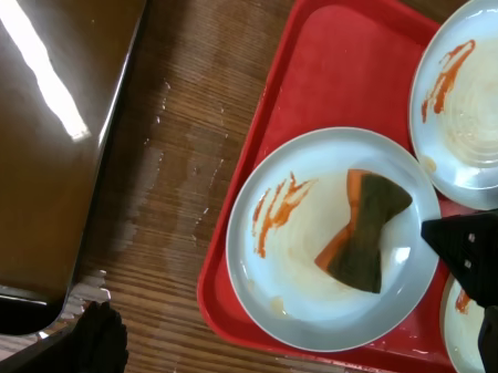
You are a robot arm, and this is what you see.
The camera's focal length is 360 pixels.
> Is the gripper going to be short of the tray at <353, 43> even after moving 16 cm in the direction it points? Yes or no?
yes
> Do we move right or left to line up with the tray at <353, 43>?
right
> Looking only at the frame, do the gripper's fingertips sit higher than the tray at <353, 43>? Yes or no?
no
